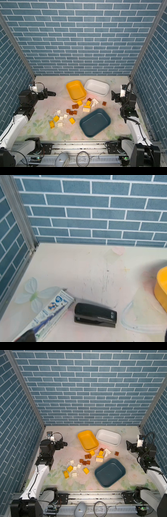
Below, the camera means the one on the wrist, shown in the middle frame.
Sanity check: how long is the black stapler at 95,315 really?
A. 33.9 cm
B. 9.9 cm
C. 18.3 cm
B. 9.9 cm
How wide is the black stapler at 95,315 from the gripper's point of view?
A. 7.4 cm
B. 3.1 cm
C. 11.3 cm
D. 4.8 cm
D. 4.8 cm
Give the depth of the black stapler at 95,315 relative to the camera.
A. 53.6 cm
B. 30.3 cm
B. 30.3 cm
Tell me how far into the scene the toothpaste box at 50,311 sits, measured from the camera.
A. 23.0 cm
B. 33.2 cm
B. 33.2 cm
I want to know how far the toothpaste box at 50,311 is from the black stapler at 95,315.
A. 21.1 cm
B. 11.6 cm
B. 11.6 cm
